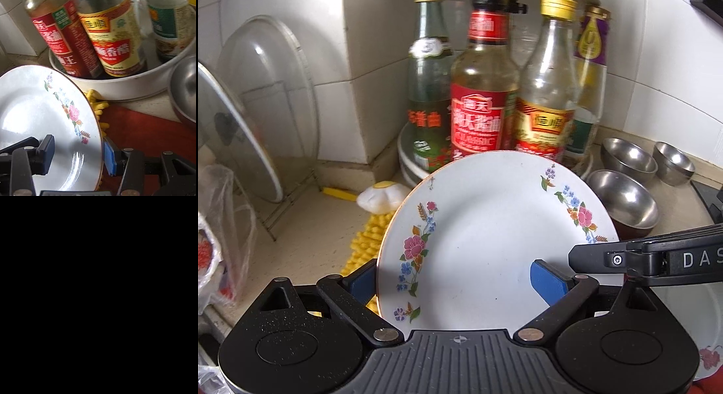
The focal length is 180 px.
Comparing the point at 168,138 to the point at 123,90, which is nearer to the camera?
the point at 168,138

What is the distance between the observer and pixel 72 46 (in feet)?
0.76

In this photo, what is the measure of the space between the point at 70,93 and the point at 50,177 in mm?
75

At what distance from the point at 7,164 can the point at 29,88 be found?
9.7 cm

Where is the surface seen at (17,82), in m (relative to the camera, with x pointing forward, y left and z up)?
(0.167, 0.078, 0.015)

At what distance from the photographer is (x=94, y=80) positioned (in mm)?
253

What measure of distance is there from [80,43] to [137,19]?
13.6 cm

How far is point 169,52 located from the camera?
25.5cm

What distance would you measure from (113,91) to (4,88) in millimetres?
147

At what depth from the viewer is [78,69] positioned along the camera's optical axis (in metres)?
0.26

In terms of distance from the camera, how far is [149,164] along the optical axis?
8.9cm

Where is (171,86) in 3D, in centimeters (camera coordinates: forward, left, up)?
(21.4, -9.1, 1.4)

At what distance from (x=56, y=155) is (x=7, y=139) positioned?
0.06m

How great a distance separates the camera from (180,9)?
198 millimetres

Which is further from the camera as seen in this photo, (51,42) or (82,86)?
(82,86)

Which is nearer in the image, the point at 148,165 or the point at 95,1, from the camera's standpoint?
the point at 148,165

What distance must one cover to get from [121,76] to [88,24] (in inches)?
3.49

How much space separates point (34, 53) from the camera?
15.62 inches

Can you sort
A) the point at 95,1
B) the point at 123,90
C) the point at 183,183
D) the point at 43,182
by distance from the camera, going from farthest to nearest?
the point at 123,90 → the point at 95,1 → the point at 43,182 → the point at 183,183

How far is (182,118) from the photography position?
191mm

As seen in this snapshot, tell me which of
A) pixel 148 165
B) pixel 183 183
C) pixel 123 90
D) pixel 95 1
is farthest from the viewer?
pixel 123 90

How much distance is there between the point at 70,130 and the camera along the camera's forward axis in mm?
146

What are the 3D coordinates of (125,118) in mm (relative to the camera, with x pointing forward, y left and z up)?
(263, -40, -29)
